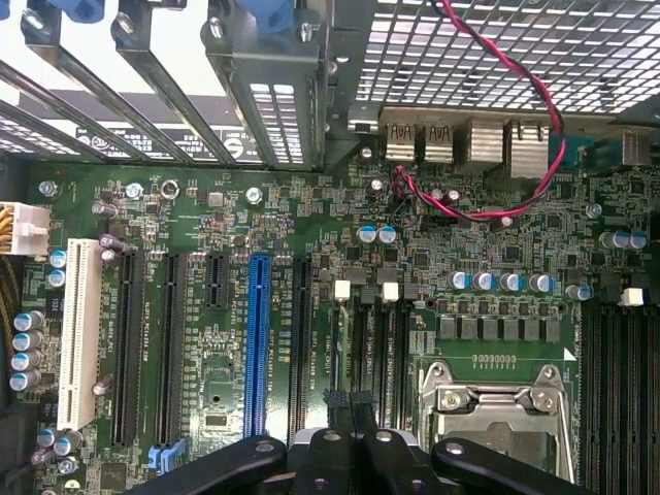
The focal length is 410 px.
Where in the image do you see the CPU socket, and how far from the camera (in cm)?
(503, 418), 19.4 cm

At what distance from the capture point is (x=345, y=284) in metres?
0.184

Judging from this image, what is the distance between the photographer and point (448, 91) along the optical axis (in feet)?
0.507

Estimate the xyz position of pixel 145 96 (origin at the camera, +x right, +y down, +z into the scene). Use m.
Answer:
(-0.055, -0.047, 0.121)

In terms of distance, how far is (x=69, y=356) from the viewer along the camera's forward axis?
0.182m

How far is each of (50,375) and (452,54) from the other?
8.77 inches

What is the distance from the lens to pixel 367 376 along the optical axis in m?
0.198

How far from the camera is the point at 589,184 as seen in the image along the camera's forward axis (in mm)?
208

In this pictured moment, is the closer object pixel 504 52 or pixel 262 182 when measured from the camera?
pixel 504 52

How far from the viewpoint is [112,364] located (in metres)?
0.196

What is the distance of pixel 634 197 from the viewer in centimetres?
20.8

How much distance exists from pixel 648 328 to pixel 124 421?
0.855ft

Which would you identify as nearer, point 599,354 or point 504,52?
point 504,52

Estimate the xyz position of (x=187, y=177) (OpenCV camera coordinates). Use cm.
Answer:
(-7.1, -3.7, 20.1)

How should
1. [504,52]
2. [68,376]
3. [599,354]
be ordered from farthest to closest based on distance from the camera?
[599,354]
[68,376]
[504,52]

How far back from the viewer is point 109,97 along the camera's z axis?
0.402 feet

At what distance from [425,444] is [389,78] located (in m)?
0.166
